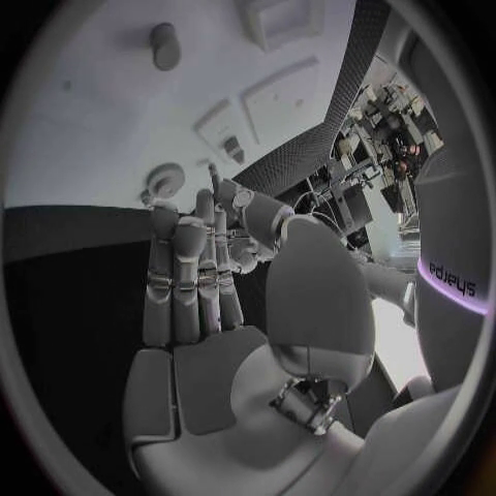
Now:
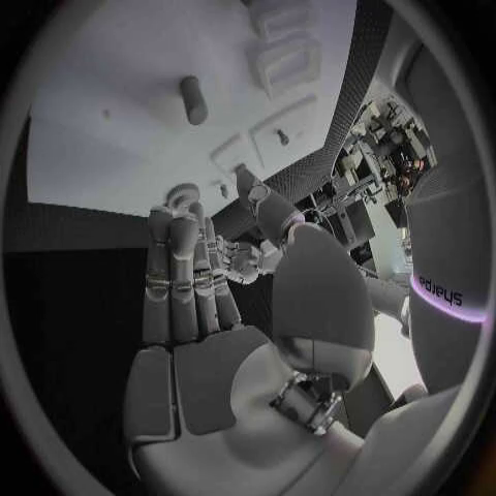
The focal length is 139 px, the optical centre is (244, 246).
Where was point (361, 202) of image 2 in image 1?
[358, 186]
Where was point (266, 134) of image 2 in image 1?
[260, 100]
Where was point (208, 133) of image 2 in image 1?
[189, 98]
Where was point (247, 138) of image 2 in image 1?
[238, 104]
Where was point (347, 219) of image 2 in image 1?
[344, 204]
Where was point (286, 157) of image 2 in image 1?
[284, 129]
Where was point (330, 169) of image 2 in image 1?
[329, 149]
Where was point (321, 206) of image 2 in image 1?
[318, 190]
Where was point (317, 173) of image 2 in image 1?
[316, 152]
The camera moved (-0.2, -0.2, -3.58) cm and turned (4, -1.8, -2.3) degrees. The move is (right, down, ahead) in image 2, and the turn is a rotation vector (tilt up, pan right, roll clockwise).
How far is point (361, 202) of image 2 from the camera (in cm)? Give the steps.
Match in image 1: (358, 186)
Lens distortion: too large to triangulate
Estimated depth ≈ 98.7 cm
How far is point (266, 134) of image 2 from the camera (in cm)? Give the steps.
Match in image 1: (260, 100)
Lens distortion: too large to triangulate
Estimated depth ≈ 18.5 cm
